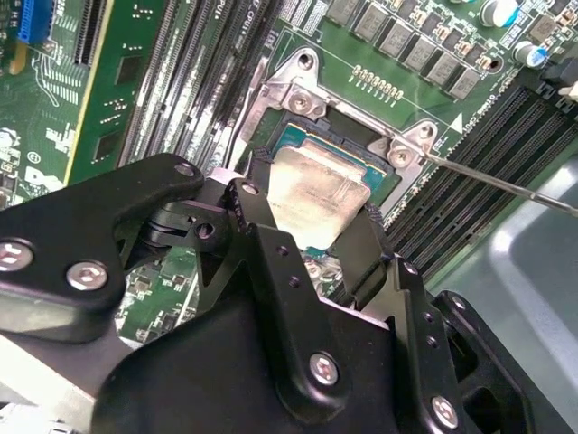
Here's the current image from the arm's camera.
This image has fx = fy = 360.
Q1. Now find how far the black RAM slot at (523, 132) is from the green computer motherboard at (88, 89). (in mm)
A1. Around 157 mm.

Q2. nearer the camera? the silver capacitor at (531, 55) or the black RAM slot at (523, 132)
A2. The silver capacitor.

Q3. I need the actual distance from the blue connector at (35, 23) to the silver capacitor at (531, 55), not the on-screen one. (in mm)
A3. Around 166 mm.

